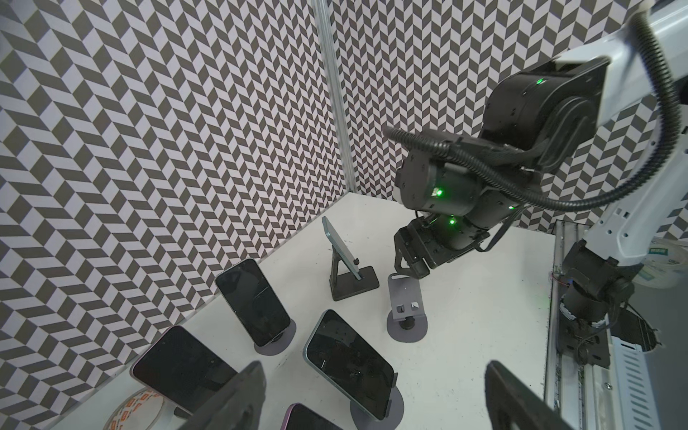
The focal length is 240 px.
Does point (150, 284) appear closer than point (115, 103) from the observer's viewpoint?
No

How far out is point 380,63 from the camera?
71.7 cm

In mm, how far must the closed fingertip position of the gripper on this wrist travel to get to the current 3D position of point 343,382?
248

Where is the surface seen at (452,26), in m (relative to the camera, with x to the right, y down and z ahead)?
(0.201, -0.472, 0.587)

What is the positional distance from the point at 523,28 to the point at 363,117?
0.47 metres

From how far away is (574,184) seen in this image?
63.0 cm

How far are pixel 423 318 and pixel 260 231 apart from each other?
51.6cm

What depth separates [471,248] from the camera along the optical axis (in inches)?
11.57

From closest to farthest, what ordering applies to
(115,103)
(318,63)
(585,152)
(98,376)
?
(115,103) → (98,376) → (585,152) → (318,63)

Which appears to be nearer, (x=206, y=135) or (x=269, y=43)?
(x=206, y=135)

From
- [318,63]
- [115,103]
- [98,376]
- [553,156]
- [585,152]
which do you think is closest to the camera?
[553,156]

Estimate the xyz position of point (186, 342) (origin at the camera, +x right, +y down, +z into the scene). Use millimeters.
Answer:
(-273, 151, 357)

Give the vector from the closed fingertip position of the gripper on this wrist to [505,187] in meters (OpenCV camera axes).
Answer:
(0.117, -0.088, 0.113)

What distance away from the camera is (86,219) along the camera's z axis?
16.85 inches

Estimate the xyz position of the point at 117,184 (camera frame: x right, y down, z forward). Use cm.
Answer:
(-47.3, -8.6, 45.1)

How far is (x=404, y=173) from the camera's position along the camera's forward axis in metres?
0.25

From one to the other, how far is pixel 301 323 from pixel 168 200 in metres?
0.38

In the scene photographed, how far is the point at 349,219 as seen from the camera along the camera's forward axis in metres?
0.81

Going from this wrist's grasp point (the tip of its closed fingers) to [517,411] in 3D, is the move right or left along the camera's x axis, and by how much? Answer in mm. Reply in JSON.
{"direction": "right", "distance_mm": 43}

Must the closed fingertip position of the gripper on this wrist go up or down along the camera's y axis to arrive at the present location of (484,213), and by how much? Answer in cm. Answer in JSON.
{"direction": "up", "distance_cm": 7.1}

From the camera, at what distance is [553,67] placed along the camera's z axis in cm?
21.9

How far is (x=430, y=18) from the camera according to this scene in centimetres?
60.1

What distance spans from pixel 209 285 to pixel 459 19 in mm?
879

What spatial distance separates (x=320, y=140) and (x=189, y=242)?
0.49 m

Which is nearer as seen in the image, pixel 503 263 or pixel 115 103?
pixel 115 103

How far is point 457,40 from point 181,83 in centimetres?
63.2

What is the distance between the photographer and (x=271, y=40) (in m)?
0.62
